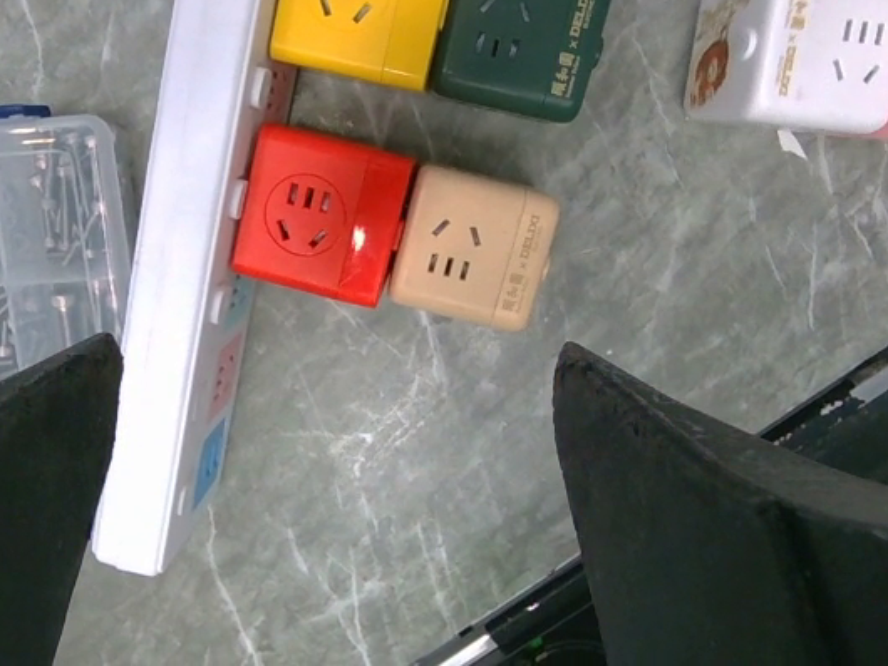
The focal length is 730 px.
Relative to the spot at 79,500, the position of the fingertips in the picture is higher.
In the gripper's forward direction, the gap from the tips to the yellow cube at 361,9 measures 6.1in.
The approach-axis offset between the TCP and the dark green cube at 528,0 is 6.4in.
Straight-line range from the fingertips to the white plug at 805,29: 9.0in.
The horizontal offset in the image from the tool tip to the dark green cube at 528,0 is 2.5in to the right.
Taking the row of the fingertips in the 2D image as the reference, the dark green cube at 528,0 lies above it.
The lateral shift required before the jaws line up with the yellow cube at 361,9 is 0.1in to the right.
